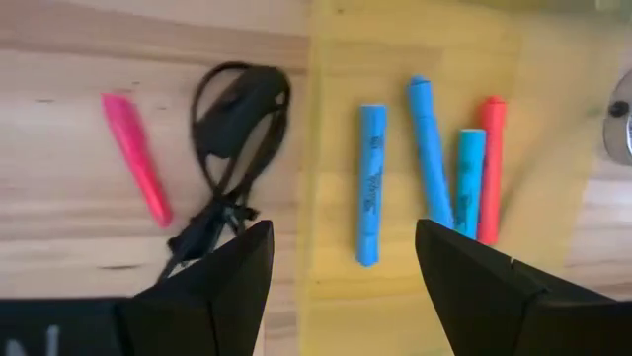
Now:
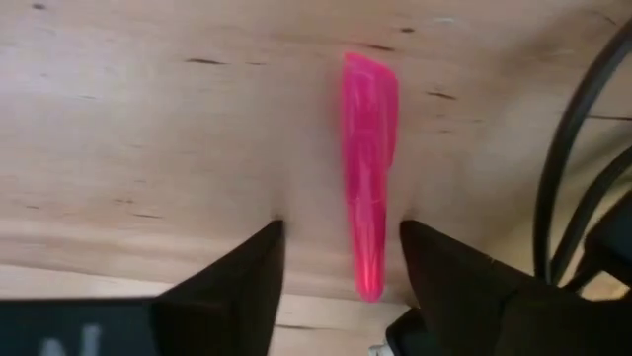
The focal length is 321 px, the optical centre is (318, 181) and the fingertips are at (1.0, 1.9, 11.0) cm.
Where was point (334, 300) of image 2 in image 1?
[148, 238]
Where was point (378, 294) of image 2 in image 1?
[168, 218]
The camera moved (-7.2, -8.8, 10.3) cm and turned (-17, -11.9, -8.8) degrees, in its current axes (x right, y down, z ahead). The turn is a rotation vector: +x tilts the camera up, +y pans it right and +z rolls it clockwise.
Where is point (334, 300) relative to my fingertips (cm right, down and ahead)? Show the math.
In image 1: (148, 238)
Lens distortion: small
Corrected for the turn = (148, 238) rotated by (17, 11.9, 8.8) degrees = (227, 122)
Shift in y = 122 - 300 = -178 px
Pixels from centre = 122 - 181 = -59 px
Depth = (focal length · move down - pixels from centre · move ahead) / shift = (321 · (-8.8) - (-59) · 10.3) / (-178) = (-2824.8 - (-607.7)) / (-178) = -2217.1 / (-178) = 12.5 cm
Right of the camera = (x - centre x) · depth / focal length = (334 - 318) · 12.5 / 321 = 0.6 cm
Down from the camera = (y - centre y) · depth / focal length = (300 - 181) · 12.5 / 321 = 4.6 cm
Offset = (right, down, depth) - fingertips = (0.6, 4.6, 12.5) - (1.0, 1.9, 11.0) = (-0.4, 2.7, 1.5) cm
If I closed now, would that point be between the fingertips? no
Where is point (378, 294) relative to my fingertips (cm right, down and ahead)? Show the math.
In image 1: (168, 218)
Lens distortion: small
Corrected for the turn = (168, 218) rotated by (17, 11.9, 8.8) degrees = (245, 105)
Shift in y = 105 - 294 = -189 px
Pixels from centre = 105 - 181 = -76 px
Depth = (focal length · move down - pixels from centre · move ahead) / shift = (321 · (-8.8) - (-76) · 10.3) / (-189) = (-2824.8 - (-782.8)) / (-189) = -2042 / (-189) = 10.8 cm
Right of the camera = (x - centre x) · depth / focal length = (378 - 318) · 10.8 / 321 = 2.0 cm
Down from the camera = (y - centre y) · depth / focal length = (294 - 181) · 10.8 / 321 = 3.8 cm
Offset = (right, down, depth) - fingertips = (2.0, 3.8, 10.8) - (1.0, 1.9, 11.0) = (1.0, 1.9, -0.2) cm
If I closed now, would that point be between the fingertips? maybe
